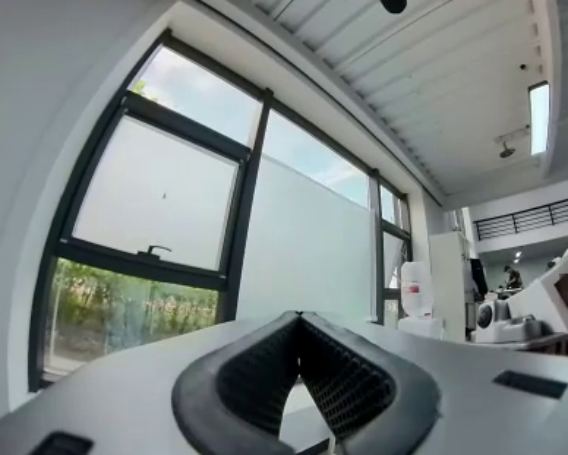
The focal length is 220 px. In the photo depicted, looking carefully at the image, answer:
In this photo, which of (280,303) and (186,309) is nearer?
(186,309)

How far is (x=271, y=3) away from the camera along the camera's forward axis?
118.9 centimetres

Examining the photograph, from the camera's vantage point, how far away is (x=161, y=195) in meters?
1.148

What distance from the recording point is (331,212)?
2050mm

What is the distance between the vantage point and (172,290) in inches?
44.85

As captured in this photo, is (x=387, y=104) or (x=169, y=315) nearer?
(x=169, y=315)

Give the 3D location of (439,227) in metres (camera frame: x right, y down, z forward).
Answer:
(2.740, 0.055, 3.372)

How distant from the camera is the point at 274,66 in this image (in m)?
1.454

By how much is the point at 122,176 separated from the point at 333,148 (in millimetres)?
1940

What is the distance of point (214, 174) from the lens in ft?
4.491

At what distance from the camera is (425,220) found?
2.868 metres

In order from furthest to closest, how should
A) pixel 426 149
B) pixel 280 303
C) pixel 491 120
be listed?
pixel 426 149, pixel 491 120, pixel 280 303

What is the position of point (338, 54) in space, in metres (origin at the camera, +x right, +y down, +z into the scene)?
(0.477, -1.534, 1.572)

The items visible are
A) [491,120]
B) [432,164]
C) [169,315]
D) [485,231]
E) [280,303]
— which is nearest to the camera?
[169,315]

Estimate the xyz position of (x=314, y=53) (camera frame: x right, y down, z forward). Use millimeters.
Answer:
(249, -1526, 1571)

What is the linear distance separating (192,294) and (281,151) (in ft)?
4.234

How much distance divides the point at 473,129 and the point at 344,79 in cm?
183.3

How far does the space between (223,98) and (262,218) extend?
3.243 feet

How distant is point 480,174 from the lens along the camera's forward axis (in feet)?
9.501

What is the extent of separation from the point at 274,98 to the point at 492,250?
745.3cm

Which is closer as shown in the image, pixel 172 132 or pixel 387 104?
pixel 172 132

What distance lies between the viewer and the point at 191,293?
1201mm

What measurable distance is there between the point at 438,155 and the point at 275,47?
2.703 meters
